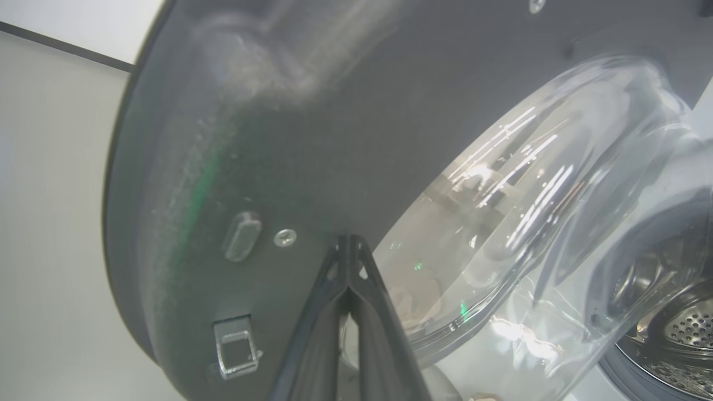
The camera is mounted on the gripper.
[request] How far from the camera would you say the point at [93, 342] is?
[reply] 43.6 centimetres
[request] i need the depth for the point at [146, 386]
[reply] 41.6 centimetres
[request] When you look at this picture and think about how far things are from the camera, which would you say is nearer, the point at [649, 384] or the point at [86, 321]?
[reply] the point at [649, 384]
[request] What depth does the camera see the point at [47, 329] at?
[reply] 42.1 centimetres
